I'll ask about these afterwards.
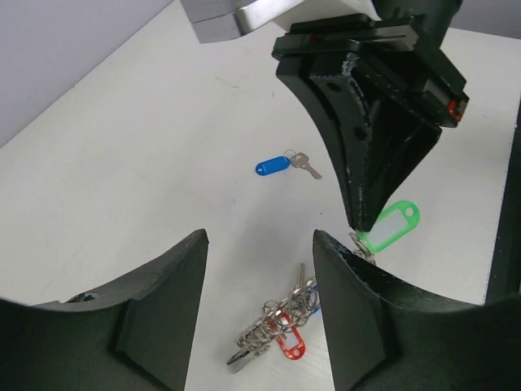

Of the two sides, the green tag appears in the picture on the right.
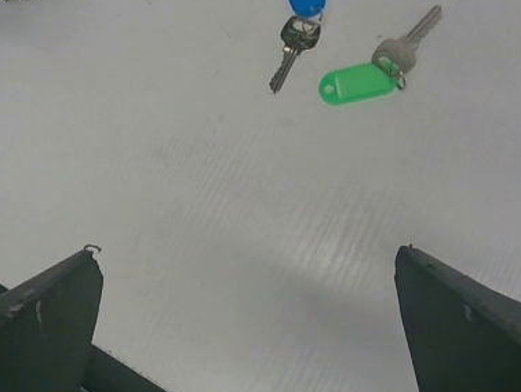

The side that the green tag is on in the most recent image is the right.
